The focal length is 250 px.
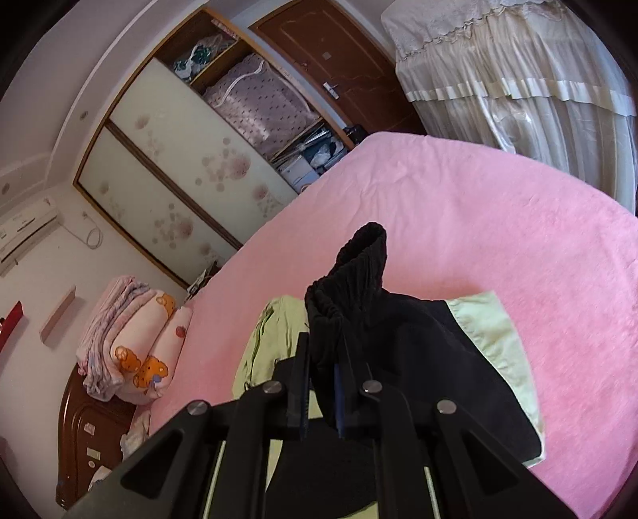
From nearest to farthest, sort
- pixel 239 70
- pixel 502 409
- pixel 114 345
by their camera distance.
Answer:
pixel 502 409
pixel 114 345
pixel 239 70

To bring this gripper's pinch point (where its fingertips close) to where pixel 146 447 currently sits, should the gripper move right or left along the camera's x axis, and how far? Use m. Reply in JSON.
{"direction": "left", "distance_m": 0.052}

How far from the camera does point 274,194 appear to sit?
202.1cm

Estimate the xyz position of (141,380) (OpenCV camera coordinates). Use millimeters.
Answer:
(-928, 552, 934)

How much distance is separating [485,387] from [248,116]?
86.09 inches

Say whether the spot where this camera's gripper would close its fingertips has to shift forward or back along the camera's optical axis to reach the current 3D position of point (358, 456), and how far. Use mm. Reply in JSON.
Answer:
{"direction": "forward", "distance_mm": 131}

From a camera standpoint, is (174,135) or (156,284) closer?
(174,135)

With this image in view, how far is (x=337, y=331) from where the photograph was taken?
112 mm

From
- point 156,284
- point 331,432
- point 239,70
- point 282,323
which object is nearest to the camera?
point 331,432

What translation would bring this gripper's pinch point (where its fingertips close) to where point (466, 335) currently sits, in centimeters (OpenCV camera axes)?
(18.3, 4.0, 13.1)

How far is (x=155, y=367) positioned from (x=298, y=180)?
192.1 cm

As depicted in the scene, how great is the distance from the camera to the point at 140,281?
119.9 cm

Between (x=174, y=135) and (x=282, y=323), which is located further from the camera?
(x=174, y=135)

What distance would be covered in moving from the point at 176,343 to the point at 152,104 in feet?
6.389

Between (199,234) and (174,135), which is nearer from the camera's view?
(174,135)

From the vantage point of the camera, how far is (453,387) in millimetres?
200

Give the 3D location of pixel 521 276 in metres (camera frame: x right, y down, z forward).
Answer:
(0.288, 0.002, 0.262)

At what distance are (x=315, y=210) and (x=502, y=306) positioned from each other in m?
0.875

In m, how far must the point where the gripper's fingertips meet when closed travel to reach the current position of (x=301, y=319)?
0.405

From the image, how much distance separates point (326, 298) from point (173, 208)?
232.4cm

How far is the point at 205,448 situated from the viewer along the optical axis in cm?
5.4

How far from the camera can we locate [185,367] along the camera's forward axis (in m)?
0.952

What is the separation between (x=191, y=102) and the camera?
143.0cm

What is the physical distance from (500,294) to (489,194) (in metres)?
0.236

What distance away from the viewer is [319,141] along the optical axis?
82.22 inches

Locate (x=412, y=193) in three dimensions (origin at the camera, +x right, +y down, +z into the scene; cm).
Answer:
(24.2, -21.4, 58.5)

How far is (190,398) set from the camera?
2.394ft
